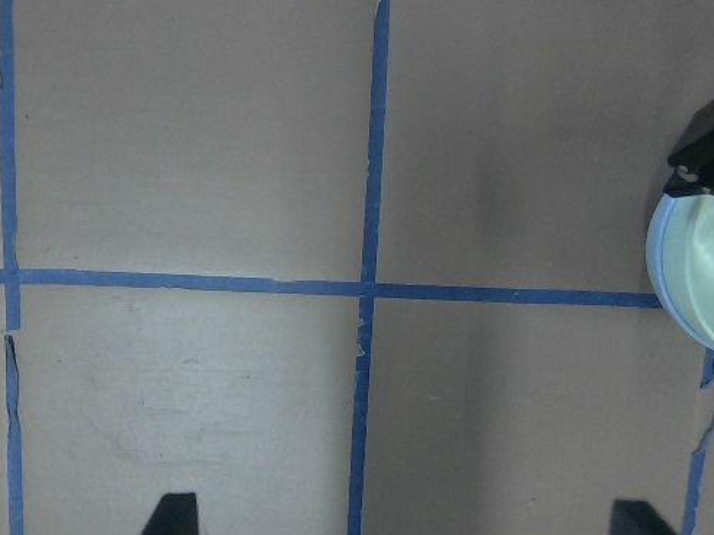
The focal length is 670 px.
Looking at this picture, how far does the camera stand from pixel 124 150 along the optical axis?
0.447 metres

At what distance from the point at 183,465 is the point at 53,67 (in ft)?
0.939

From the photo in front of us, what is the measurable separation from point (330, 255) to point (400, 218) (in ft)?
0.175

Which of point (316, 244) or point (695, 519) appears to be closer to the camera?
point (316, 244)

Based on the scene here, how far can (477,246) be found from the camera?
465 millimetres

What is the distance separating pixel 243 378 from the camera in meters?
0.468

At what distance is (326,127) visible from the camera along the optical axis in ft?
1.482

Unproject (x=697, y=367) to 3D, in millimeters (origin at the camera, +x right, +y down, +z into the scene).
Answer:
(238, 70, 482)

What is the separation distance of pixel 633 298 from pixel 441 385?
0.145 metres

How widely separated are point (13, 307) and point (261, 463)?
0.204 metres

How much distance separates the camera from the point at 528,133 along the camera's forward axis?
0.458 meters

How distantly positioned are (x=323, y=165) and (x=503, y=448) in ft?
0.777

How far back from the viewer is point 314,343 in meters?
0.468

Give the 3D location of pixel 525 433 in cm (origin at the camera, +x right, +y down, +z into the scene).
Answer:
(12.0, 11.9, 48.1)

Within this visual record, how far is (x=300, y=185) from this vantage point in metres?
0.455

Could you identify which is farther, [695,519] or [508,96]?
[695,519]

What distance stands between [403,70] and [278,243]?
14.1 centimetres

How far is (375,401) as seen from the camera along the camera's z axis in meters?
0.474

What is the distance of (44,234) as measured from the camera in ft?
1.480

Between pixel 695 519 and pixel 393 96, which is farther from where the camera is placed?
pixel 695 519

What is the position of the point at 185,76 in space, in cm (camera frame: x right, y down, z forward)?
(-11.3, -12.6, 44.4)
